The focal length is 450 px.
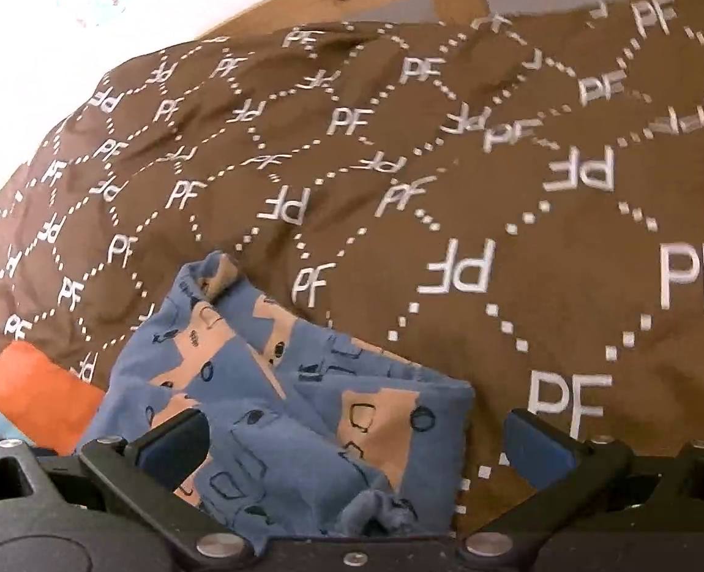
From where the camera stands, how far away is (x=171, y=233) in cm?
33.5

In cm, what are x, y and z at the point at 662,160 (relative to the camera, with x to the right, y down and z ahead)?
(13.9, -5.8, 16.6)

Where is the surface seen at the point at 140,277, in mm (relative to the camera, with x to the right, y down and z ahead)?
(-171, -8, 343)

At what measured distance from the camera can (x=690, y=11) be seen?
190 millimetres

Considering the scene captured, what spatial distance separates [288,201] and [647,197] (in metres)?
0.220

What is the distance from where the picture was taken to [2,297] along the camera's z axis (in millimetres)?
356

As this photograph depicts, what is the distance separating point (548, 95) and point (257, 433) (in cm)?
26.6

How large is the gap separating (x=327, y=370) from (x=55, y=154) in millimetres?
415

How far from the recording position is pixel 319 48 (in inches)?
15.12

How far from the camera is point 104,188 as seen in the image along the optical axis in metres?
0.376

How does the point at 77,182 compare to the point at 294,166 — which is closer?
the point at 294,166

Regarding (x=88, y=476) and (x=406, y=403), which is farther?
(x=406, y=403)

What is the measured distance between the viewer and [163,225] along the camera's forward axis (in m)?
0.340

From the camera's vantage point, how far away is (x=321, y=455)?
14.9 centimetres

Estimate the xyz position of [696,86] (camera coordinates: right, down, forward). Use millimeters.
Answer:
(195, -116, 187)

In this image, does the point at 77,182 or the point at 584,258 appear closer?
the point at 584,258

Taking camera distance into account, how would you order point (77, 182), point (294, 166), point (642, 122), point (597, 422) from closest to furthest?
point (597, 422) < point (642, 122) < point (294, 166) < point (77, 182)

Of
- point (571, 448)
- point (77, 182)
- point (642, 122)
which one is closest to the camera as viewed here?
point (571, 448)

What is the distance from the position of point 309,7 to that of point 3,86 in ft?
3.521

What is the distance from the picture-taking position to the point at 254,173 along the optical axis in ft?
1.103

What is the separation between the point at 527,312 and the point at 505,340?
0.046ft

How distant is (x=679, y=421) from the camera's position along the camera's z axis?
0.118m

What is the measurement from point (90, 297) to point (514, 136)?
0.348 m
